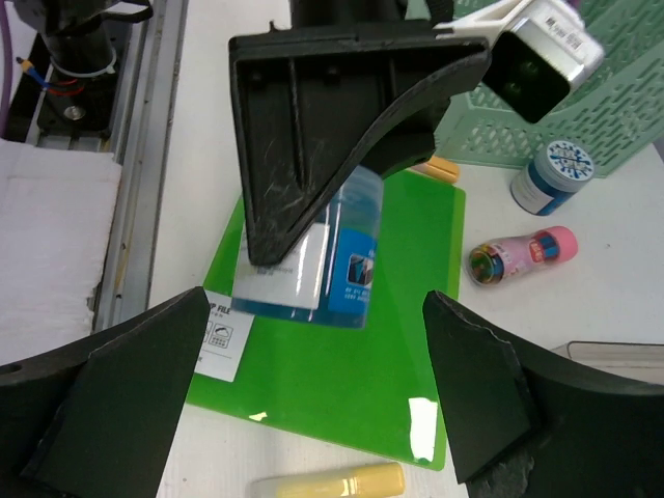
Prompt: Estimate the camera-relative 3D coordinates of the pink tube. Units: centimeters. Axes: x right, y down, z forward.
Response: (19.2, 0.0, 41.6)

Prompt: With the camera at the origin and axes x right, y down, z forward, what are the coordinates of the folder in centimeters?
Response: (0.9, 10.7, 36.4)

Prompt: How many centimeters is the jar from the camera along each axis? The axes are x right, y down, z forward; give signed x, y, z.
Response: (0.0, 0.2, 16.7)

